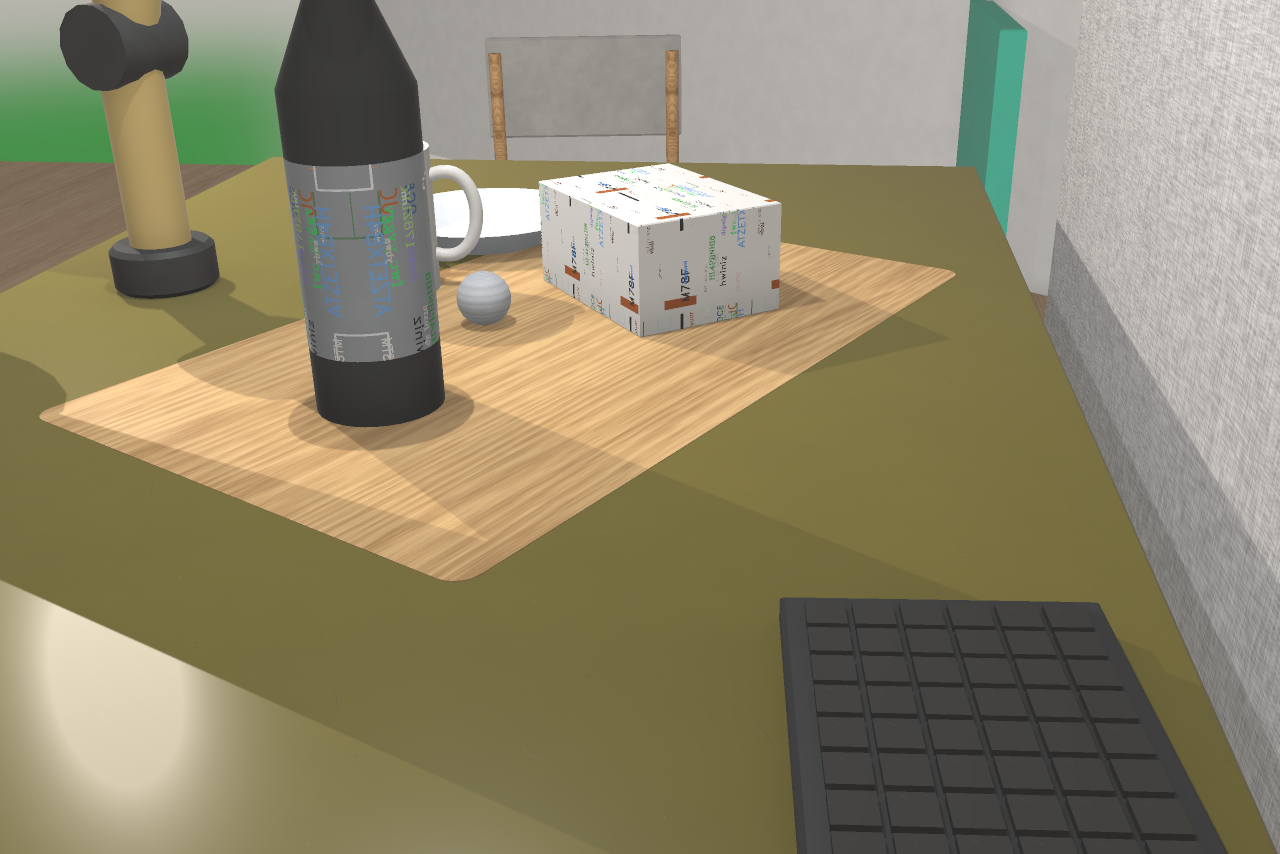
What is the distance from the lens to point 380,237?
0.673 m

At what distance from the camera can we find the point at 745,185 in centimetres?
125.0

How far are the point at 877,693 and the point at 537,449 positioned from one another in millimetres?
287

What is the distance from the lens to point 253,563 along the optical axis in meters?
0.575

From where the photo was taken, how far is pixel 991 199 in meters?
3.061

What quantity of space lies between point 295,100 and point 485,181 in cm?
64.8

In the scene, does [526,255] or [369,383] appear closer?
[369,383]

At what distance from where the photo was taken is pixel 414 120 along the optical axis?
67.2 cm

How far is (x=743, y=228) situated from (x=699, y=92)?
12.275ft

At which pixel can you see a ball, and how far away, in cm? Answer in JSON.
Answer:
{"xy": [483, 298], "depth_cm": 85.0}

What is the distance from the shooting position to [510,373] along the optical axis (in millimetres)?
788

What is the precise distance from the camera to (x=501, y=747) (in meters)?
0.450

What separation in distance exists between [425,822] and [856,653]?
0.172 metres

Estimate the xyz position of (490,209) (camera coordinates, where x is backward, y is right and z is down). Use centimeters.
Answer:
(-113.5, -13.6, -19.9)

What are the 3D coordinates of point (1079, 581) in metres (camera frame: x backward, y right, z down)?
(-0.548, 0.194, 0.068)

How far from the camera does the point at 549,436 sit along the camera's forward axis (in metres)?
0.698

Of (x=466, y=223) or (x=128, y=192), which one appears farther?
(x=466, y=223)

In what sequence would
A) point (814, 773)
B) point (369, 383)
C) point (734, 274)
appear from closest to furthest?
1. point (814, 773)
2. point (369, 383)
3. point (734, 274)
